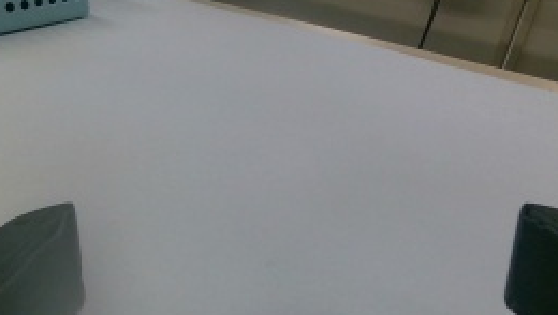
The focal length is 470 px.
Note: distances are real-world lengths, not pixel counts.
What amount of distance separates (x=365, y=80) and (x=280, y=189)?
7.29 inches

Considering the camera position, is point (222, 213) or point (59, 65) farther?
point (59, 65)

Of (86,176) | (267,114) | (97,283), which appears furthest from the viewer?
(267,114)

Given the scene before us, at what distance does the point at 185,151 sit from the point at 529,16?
1345 mm

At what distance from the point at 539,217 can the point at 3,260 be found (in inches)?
3.56

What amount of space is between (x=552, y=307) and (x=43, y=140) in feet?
0.891

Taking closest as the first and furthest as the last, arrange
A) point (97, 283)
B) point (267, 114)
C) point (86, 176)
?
1. point (97, 283)
2. point (86, 176)
3. point (267, 114)

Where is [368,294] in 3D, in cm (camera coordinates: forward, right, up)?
(19.1, 3.7, -5.7)

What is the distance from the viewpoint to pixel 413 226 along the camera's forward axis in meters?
0.234

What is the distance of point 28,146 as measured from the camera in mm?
266

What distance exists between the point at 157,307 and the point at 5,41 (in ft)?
1.157

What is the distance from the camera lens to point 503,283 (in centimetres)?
20.5

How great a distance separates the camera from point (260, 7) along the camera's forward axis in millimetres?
1740

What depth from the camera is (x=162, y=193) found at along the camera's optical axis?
23.8 cm

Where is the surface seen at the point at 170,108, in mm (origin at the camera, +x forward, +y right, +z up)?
(326, -76, 34)

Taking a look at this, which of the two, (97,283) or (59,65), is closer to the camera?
(97,283)

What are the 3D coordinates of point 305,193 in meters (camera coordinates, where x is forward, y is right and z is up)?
(0.250, 0.014, -0.020)

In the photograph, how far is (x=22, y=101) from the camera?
31.5 cm

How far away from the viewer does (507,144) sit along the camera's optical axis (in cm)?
31.9

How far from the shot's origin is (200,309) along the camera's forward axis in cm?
17.6

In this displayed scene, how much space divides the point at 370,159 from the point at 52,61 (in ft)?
0.902

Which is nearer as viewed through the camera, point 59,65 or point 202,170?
point 202,170

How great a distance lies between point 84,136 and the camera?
28.3 cm
